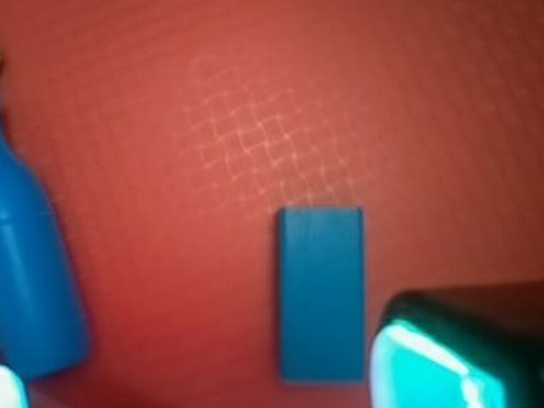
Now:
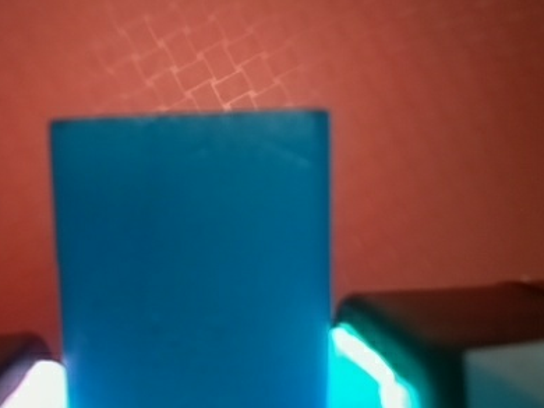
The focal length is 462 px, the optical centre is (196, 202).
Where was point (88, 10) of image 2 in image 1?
[224, 103]
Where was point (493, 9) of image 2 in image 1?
[541, 135]
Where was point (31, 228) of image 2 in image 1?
[158, 259]
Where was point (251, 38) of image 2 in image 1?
[344, 138]
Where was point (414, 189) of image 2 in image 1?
[462, 271]
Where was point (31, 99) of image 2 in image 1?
[173, 163]
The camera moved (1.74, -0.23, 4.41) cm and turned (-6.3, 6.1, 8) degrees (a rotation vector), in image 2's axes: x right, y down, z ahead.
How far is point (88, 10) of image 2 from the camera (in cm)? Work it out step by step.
In image 1: (224, 103)
Lens distortion: small
Without the rotation = (224, 103) rotated by (6.3, -6.1, -8) degrees = (157, 49)
Parallax in x = 157 - 88 = 69 px
Pixels from centre = 157 - 196 = -39 px
Depth = (focal length * move right - pixels from centre * move ahead) / parallax = (462 * 1.74 - (-39) * 4.41) / 69 = (803.88 - (-171.99)) / 69 = 975.87 / 69 = 14.1 cm
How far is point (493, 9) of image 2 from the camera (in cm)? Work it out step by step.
In image 1: (541, 135)
Lens distortion: too large to triangulate
Estimated depth: about 14.4 cm
